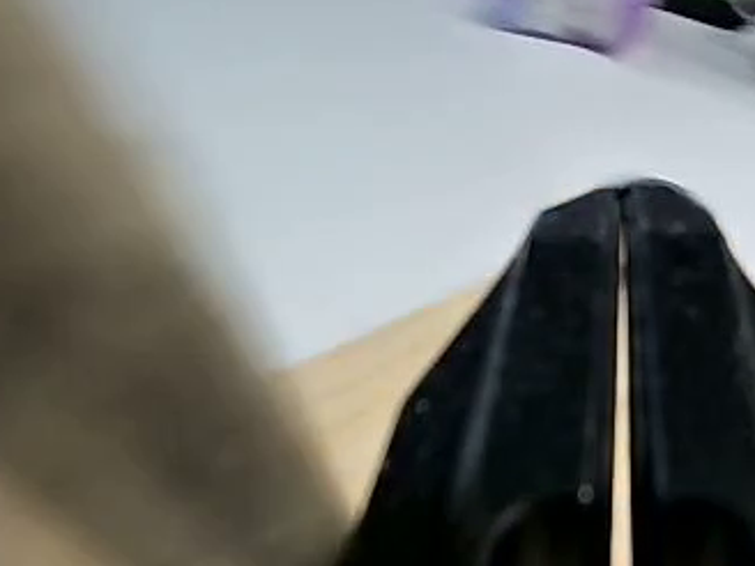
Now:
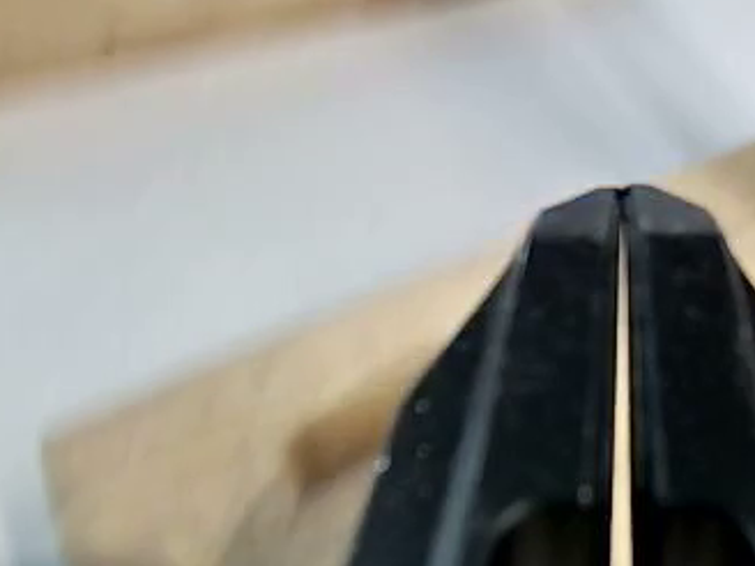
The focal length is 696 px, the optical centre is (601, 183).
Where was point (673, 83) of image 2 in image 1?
[374, 294]
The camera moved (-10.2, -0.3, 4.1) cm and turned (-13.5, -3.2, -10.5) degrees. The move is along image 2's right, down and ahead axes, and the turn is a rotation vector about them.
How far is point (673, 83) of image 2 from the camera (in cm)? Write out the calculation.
Same point in image 1: (374, 294)
Lens distortion: small
Without the rotation = (374, 294) rotated by (13.5, 3.2, 10.5) degrees = (416, 91)
Parallax in x = 416 - 673 = -257 px
Pixels from centre = 416 - 601 = -185 px
Depth = (focal length × move right - pixels from centre × move ahead) / parallax = (696 × (-10.2) - (-185) × 4.1) / (-257) = (-7099.2 - (-758.5)) / (-257) = -6340.7 / (-257) = 24.7 cm
